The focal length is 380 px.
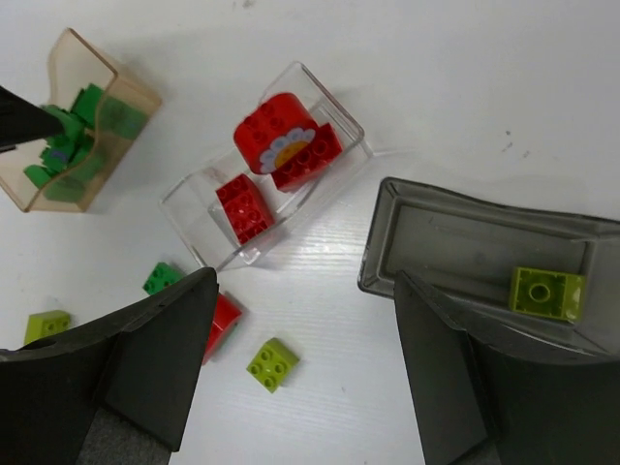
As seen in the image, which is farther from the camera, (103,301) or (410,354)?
(103,301)

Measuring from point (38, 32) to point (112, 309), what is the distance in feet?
1.104

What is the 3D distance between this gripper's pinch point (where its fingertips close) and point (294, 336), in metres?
0.205

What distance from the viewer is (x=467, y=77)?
0.306 m

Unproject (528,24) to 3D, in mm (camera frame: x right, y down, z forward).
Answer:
(165, -161, 295)

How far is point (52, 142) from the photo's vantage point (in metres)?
0.375

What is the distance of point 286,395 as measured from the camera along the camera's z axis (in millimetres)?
339

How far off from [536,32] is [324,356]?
0.314 m

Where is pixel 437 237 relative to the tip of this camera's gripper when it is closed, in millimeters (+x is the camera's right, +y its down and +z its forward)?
(102, -13, 159)

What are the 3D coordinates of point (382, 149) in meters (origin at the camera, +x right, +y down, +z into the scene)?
(0.054, -0.068, 0.323)

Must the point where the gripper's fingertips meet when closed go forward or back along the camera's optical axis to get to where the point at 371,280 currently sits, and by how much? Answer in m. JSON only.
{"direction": "forward", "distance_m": 0.166}

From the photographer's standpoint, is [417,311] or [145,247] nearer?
[417,311]

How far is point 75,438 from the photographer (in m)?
0.069

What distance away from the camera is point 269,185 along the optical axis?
35.0 centimetres

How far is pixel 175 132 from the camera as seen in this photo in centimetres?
38.2

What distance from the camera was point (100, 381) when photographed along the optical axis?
7.3cm

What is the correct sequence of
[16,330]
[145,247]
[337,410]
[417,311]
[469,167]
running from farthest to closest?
[16,330] > [145,247] > [337,410] > [469,167] > [417,311]

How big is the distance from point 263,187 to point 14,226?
0.320m

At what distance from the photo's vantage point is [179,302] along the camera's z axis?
11.2 cm

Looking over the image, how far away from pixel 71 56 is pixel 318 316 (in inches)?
13.29

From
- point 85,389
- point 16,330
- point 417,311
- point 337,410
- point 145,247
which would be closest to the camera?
point 85,389

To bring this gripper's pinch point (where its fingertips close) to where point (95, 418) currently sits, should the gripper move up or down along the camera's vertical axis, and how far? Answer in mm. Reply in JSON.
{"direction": "down", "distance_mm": 17}

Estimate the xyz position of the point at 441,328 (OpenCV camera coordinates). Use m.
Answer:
(0.030, 0.024, 0.091)

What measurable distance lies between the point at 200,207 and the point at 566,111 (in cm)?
32.3

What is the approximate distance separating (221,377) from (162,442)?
0.273 metres

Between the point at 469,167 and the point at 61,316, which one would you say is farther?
the point at 61,316

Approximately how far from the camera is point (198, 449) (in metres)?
0.361
